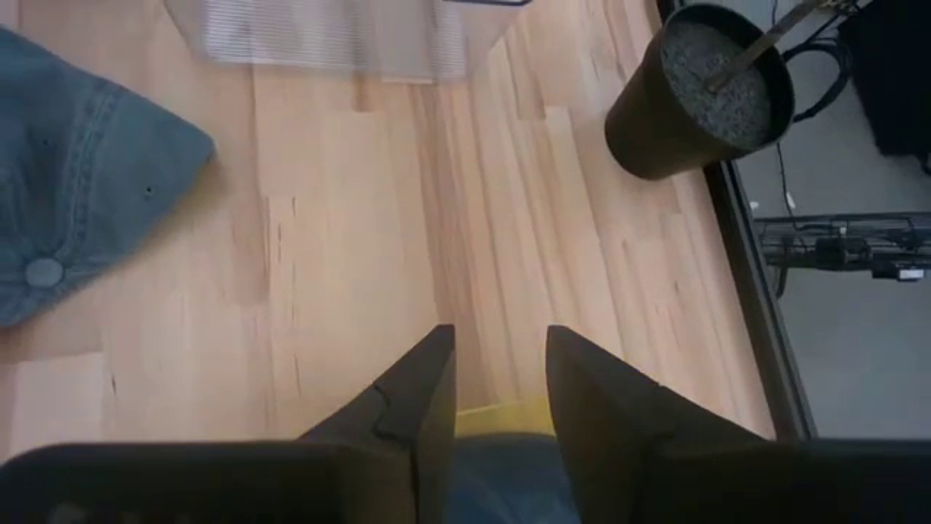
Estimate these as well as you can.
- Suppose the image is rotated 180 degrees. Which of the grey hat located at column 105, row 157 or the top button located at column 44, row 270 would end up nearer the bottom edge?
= the grey hat
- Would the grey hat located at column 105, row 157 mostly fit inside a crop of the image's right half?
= no
